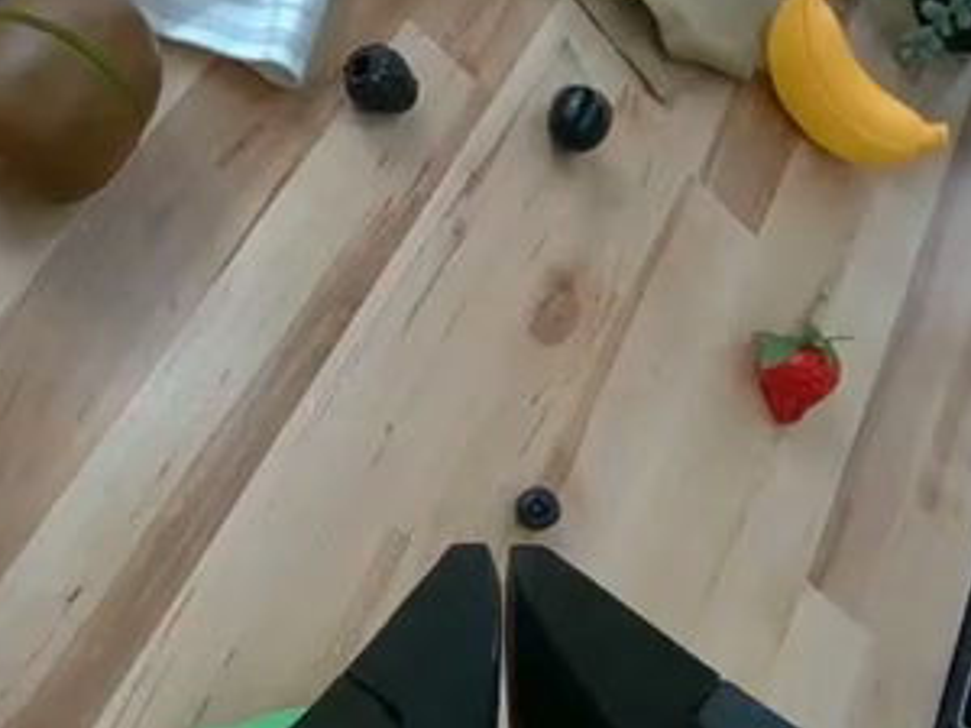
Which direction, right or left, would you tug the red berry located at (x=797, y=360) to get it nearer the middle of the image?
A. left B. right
A
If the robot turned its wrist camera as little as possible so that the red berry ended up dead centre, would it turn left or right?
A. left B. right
B
